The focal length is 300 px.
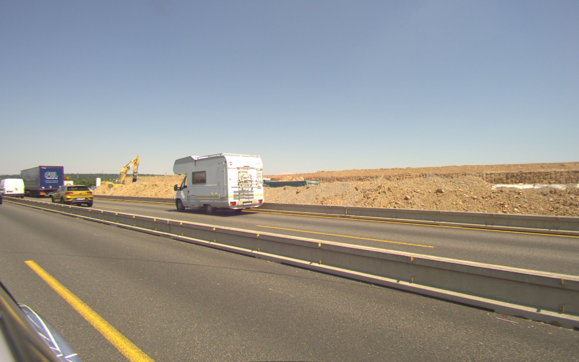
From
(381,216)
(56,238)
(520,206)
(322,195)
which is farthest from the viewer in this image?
(322,195)

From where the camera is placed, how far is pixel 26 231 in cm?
1019

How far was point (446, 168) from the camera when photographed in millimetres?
37711

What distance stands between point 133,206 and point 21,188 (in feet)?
85.8

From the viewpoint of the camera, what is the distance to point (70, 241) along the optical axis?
8168mm

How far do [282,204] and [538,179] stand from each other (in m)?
30.0

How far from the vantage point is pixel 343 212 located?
12.8 meters

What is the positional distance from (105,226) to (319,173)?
41.2 meters

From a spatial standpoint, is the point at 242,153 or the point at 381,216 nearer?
the point at 381,216

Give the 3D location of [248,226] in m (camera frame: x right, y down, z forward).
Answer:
(-1.29, 1.61, 10.64)

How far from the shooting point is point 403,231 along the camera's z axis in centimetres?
899

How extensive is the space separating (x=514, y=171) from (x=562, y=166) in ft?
12.7

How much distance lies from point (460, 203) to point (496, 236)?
7.60 m

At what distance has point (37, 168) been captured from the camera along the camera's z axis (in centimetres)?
3866

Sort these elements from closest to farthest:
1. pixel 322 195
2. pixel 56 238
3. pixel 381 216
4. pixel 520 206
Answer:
pixel 56 238 < pixel 381 216 < pixel 520 206 < pixel 322 195

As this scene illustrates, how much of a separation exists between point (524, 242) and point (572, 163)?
107ft

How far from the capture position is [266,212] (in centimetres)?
1571

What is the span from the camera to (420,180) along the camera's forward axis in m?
37.8

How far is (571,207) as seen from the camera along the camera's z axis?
40.8ft

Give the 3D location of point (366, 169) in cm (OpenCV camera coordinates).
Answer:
(1217, -144, 4510)

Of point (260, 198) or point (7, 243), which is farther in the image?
point (260, 198)

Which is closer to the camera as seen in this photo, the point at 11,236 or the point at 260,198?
the point at 11,236

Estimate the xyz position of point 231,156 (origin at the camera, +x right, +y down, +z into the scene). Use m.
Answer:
(-2.35, -1.01, 13.29)
